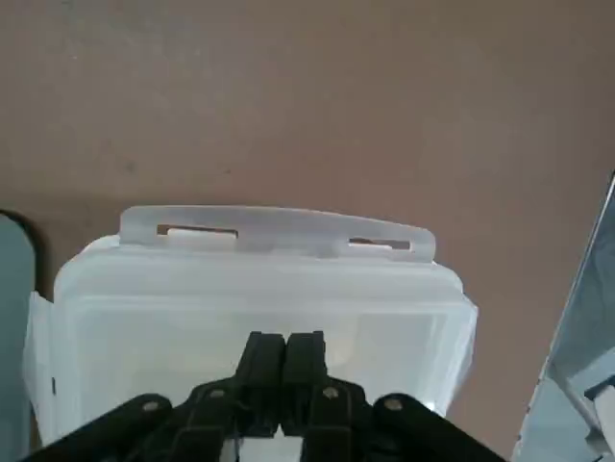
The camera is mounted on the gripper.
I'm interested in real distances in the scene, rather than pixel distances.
[INFO] the spot at column 448, row 63 distance from the spot at column 582, row 109: 16.3 cm.
[INFO] the spot at column 448, row 63 depth: 32.3 cm.
[INFO] the spot at column 283, row 408 z distance from camera: 11.2 cm.
[INFO] camera proximity the spot at column 248, row 54 vs the spot at column 530, row 284: The spot at column 248, row 54.
[INFO] depth to the spot at column 497, row 259: 38.6 cm.
[INFO] the spot at column 569, row 80 depth value: 35.9 cm.
[INFO] the spot at column 582, row 109 observed depth: 37.1 cm.
[INFO] the spot at column 283, row 408 ↔ the spot at column 569, row 80 distance: 41.2 cm.
